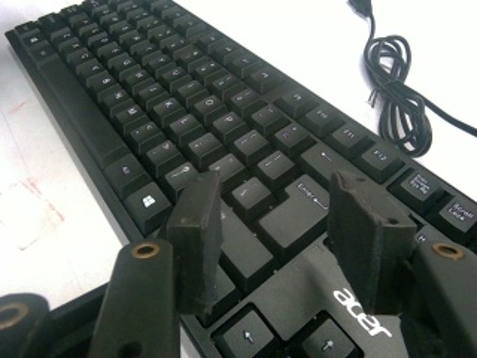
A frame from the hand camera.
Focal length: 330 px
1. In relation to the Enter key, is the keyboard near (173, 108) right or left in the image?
left
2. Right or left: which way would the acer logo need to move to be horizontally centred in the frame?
left
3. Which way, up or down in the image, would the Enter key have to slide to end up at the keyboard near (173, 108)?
up
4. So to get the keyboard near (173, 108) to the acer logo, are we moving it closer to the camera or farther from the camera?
closer
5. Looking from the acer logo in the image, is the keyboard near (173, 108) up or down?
up
